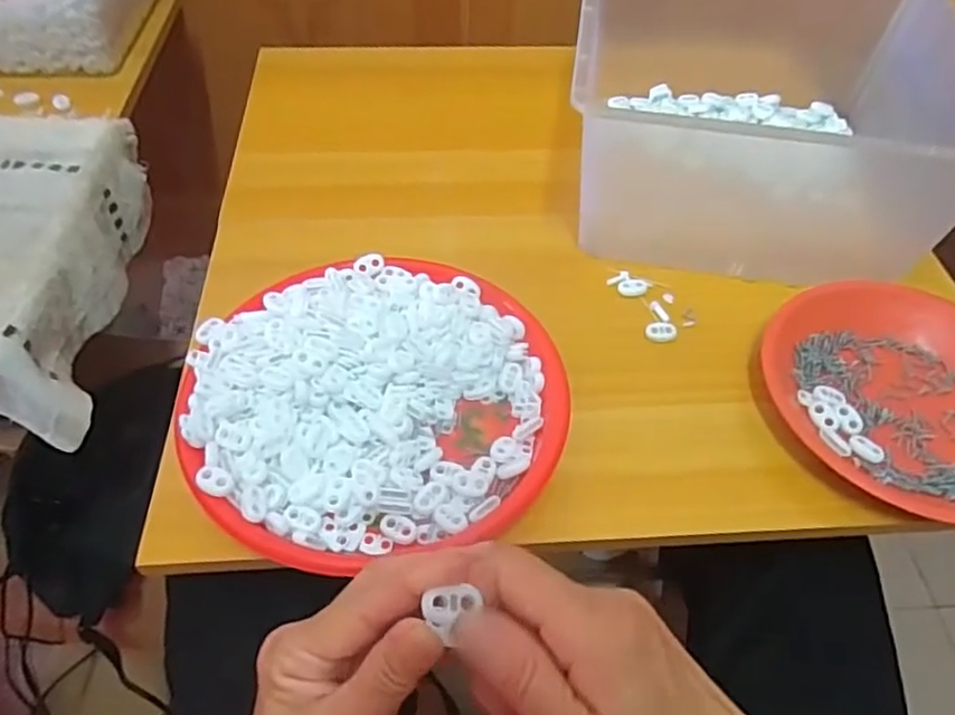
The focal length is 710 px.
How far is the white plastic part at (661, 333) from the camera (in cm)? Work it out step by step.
Edges: (644, 332), (677, 332)
Real span ≈ 2.5 cm
Span in the image = 677 - 644 = 33 px
Depth = focal length · real span / span in the image = 710 · 2.5 / 33 = 53.8 cm
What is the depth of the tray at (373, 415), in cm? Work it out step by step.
Edges: (175, 415), (570, 415)
Real span ≈ 25.7 cm
Span in the image = 570 - 175 = 395 px
Depth = focal length · real span / span in the image = 710 · 25.7 / 395 = 46.2 cm
